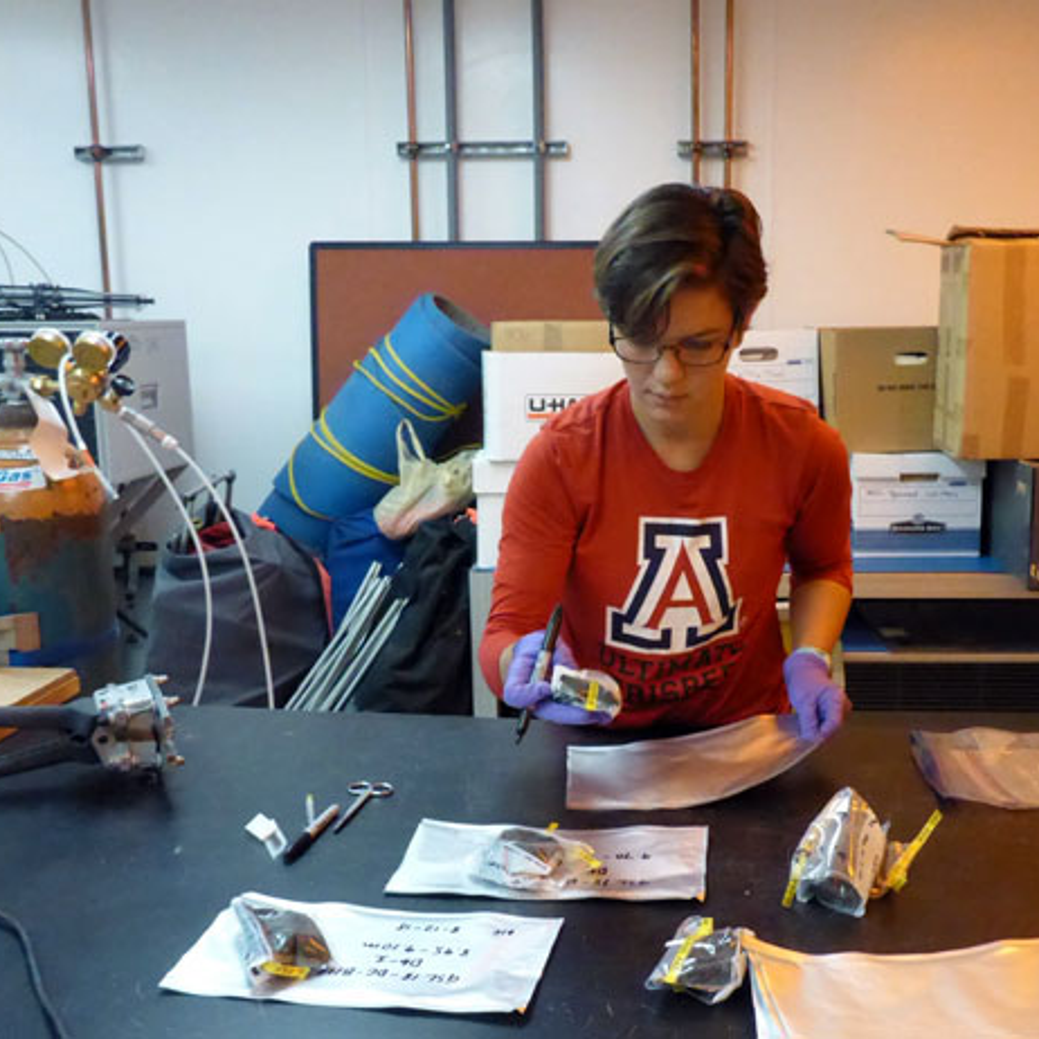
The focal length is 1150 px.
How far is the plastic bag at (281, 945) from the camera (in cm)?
85.6
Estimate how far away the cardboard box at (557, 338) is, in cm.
244.9
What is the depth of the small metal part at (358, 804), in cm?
113.9
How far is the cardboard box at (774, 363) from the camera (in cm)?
249.2
